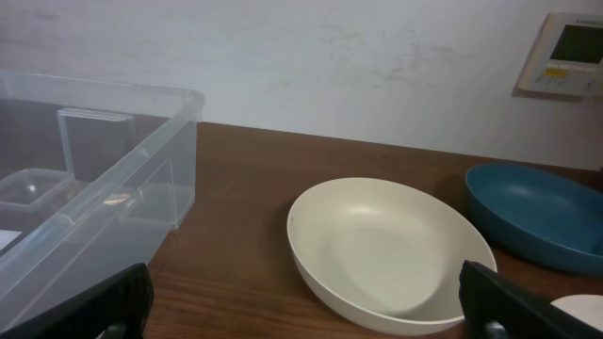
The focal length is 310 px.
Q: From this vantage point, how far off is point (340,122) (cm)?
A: 60.4 cm
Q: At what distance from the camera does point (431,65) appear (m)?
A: 0.533 m
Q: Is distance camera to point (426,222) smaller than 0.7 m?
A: yes
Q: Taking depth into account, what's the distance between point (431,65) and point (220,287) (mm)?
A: 490 mm
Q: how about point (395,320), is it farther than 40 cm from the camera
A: no
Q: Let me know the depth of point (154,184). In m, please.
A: 0.265 m
